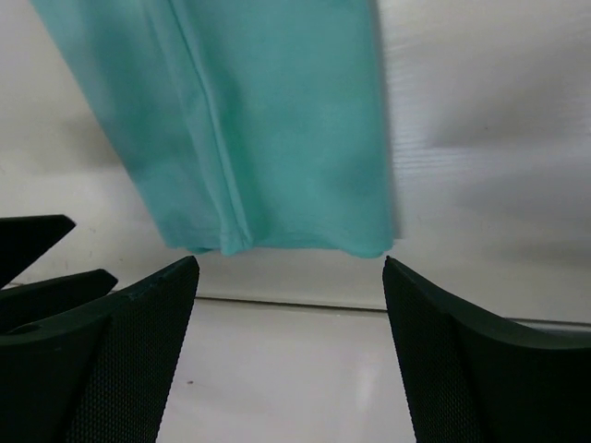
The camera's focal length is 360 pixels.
Q: Which is farther out, the surface at (500, 53) or the surface at (91, 101)? Reply in plain English.
A: The surface at (91, 101) is farther.
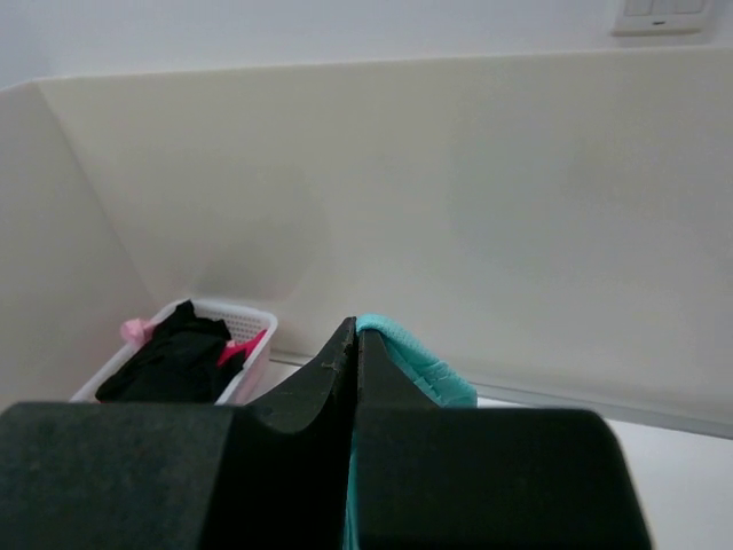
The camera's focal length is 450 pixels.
Q: Which is farther out, the surface at (474, 356) or the surface at (615, 225)? Reply in plain English.
A: The surface at (474, 356) is farther.
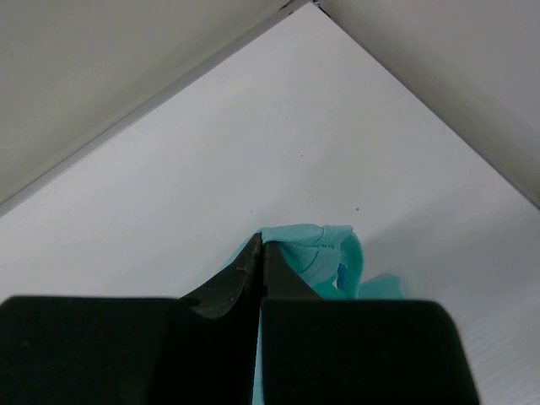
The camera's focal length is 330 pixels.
Q: Which is farther out, the surface at (285, 382) or the surface at (185, 279)? Reply in plain English.
A: The surface at (185, 279) is farther.
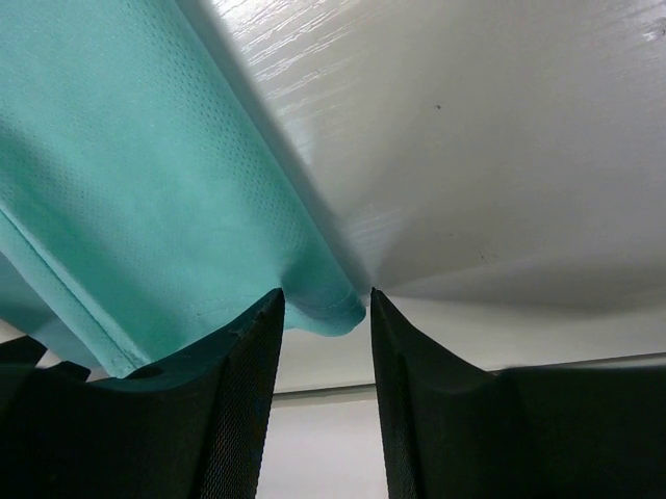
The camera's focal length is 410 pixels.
Q: Which is farther out, the surface at (289, 448) or the surface at (635, 202)? Reply in plain English.
A: The surface at (289, 448) is farther.
